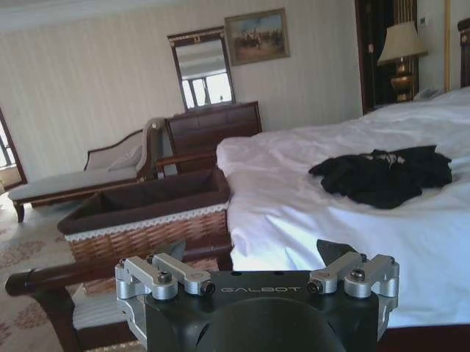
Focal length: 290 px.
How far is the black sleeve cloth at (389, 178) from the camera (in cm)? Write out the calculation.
Physical size: about 28.1 cm
Edge pixels: (322, 184), (451, 174)
Apparent size = sqrt((451 - 322)^2 + (184 - 174)^2) = 129 px
Distance = focal length * physical size / apparent size = 290 * 28.1 / 129 = 63.2 cm
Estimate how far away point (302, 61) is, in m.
3.854
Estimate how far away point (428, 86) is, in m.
2.768
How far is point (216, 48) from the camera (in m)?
3.687
